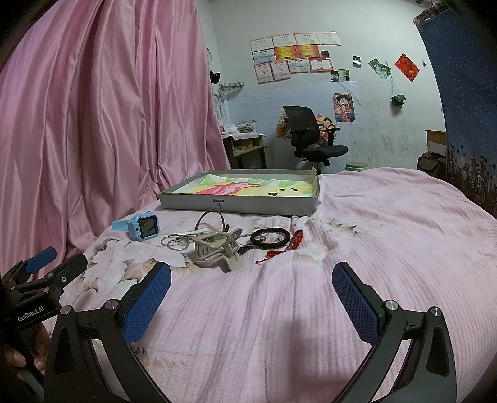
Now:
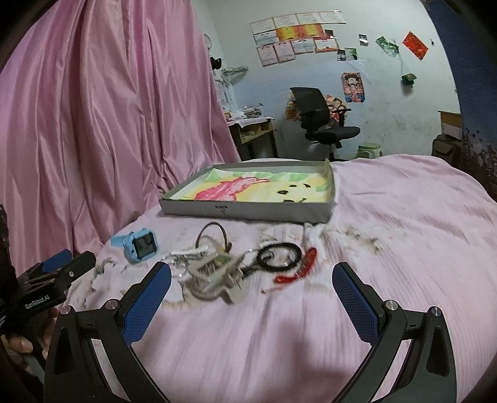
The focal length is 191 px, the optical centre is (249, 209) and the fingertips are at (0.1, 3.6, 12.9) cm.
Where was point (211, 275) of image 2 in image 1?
[212, 243]
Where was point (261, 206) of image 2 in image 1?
[254, 200]
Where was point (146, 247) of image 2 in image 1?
[148, 231]
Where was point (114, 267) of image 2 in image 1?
[117, 243]
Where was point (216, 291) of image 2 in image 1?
[215, 259]
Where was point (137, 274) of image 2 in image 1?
[141, 248]
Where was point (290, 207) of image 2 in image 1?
[279, 200]
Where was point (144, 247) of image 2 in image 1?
[148, 228]
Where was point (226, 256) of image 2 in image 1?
[225, 234]
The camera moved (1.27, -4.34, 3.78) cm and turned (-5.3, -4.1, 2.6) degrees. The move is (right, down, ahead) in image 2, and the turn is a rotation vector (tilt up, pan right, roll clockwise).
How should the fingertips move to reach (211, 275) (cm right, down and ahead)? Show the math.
Same point in image 1: (212, 243)
Lens distortion: small
Without the rotation = (212, 243) rotated by (5.3, 4.1, -2.6) degrees = (228, 226)
Shift in y = 226 - 275 = -49 px
Pixels from centre = 226 - 209 = 17 px
Depth = (focal length · move down - pixels from centre · move ahead) / shift = (191 · (-4.34) - 17 · 3.78) / (-49) = (-828.94 - 64.26) / (-49) = -893.2 / (-49) = 18.2 cm
Right of the camera ≈ -3.9 cm
Down from the camera ≈ 6.7 cm
Offset = (right, down, depth) - fingertips = (-3.9, 6.7, 18.2) - (0.1, 3.6, 12.9) = (-4.0, 3.1, 5.3) cm
Between the fingers? no
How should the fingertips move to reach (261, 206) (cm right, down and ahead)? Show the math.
Same point in image 1: (254, 200)
Lens distortion: small
Without the rotation = (254, 200) rotated by (5.3, 4.1, -2.6) degrees = (267, 182)
Shift in y = 182 - 206 = -24 px
Pixels from centre = 182 - 209 = -27 px
Depth = (focal length · move down - pixels from centre · move ahead) / shift = (191 · (-4.34) - (-27) · 3.78) / (-24) = (-828.94 - (-102.06)) / (-24) = -726.88 / (-24) = 30.3 cm
Right of the camera = (x - centre x) · depth / focal length = (261 - 249) · 30.3 / 191 = 1.9 cm
Down from the camera = (y - centre y) · depth / focal length = (206 - 209) · 30.3 / 191 = -0.5 cm
Offset = (right, down, depth) - fingertips = (1.9, -0.5, 30.3) - (0.1, 3.6, 12.9) = (1.8, -4.1, 17.4) cm
Between the fingers? no
